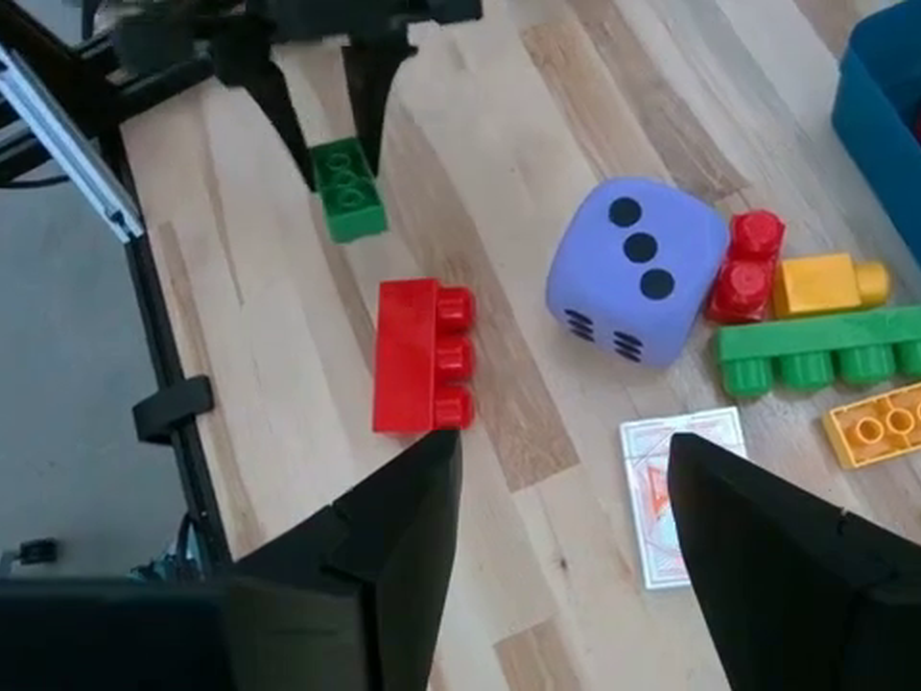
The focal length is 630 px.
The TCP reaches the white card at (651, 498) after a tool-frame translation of 0.069 m to the right, 0.143 m down and 0.198 m forward.
